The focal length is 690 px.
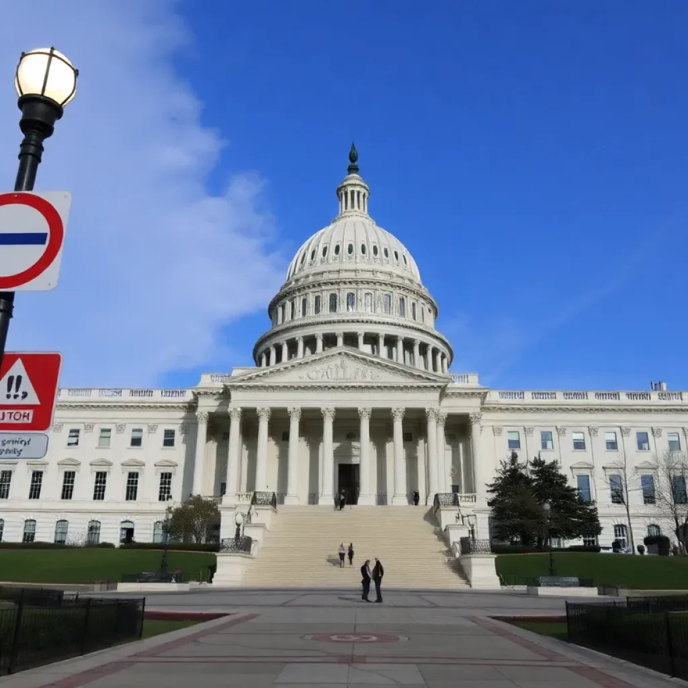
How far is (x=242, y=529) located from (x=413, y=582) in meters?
14.2

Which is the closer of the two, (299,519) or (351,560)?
(351,560)

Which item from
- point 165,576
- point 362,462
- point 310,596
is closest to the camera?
point 310,596

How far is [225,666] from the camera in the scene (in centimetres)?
1224

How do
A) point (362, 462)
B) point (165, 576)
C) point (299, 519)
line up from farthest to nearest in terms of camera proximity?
point (362, 462), point (299, 519), point (165, 576)

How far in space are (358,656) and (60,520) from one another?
71877 mm

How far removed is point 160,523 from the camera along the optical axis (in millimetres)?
75938

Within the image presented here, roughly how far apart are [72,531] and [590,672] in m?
73.8

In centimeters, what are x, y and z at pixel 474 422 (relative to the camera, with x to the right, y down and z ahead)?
(1420, 862, 7556)

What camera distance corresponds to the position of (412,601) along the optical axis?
1208 inches

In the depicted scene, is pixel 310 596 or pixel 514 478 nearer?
pixel 310 596

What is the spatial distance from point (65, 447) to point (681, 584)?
65.1 metres

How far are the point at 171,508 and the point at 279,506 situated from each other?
38.5 feet

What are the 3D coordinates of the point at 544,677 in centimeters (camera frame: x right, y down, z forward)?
(337, 561, 1162)

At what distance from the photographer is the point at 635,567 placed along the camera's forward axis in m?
46.5

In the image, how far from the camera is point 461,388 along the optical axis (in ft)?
251

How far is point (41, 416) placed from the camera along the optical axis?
248 inches

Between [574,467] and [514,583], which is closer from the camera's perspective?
[514,583]

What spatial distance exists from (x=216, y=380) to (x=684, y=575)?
51997mm

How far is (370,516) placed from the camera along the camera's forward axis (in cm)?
5953

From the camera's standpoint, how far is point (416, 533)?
2149 inches

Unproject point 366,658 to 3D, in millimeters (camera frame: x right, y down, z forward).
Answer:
(431, 6025, 13242)

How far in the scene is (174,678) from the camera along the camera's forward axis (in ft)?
36.1
